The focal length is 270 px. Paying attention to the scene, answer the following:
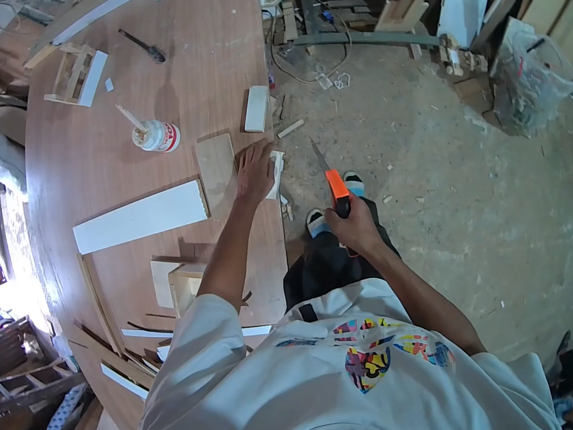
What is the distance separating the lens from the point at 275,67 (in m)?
1.331

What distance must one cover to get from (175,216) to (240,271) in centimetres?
33.0

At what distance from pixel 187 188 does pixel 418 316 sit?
0.617 meters

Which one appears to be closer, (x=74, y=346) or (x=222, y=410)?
(x=222, y=410)

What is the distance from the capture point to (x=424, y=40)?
3.741 feet

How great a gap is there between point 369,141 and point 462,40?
88.0cm

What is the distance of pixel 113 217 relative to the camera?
29.32 inches

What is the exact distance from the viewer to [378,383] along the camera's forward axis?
0.243 meters

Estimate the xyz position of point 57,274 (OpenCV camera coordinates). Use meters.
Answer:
(-1.036, 0.280, 0.856)

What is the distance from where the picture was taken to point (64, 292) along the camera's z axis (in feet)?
2.850

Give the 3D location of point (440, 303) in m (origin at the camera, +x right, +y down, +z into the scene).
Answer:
(0.243, 0.142, 0.358)

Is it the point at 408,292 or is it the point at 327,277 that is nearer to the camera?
the point at 408,292

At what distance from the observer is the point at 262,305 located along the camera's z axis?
0.729 meters

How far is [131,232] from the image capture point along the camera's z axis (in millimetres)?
733

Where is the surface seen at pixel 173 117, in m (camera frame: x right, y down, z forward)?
(-0.326, -0.275, 0.681)

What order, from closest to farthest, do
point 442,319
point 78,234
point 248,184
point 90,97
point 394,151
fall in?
point 442,319 → point 248,184 → point 90,97 → point 78,234 → point 394,151

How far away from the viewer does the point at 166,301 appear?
744 millimetres

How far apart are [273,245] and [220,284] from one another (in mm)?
298

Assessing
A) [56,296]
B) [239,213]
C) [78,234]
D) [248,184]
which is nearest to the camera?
[239,213]

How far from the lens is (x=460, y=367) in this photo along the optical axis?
0.224 meters

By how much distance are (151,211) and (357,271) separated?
578 millimetres

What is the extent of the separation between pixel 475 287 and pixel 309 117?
5.162 feet

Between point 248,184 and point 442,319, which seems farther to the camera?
point 248,184
